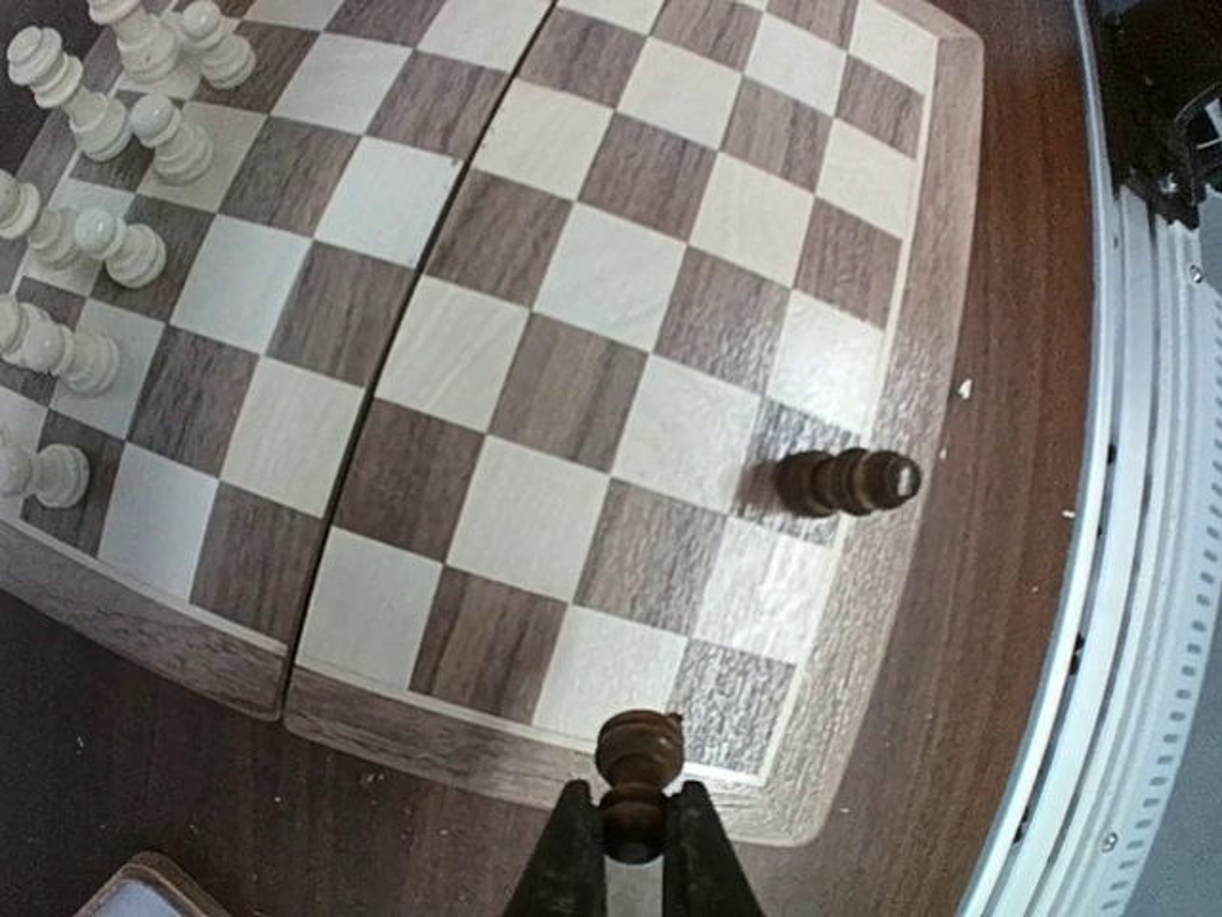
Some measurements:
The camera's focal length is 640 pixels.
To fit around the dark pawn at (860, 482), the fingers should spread 0.5 inches.
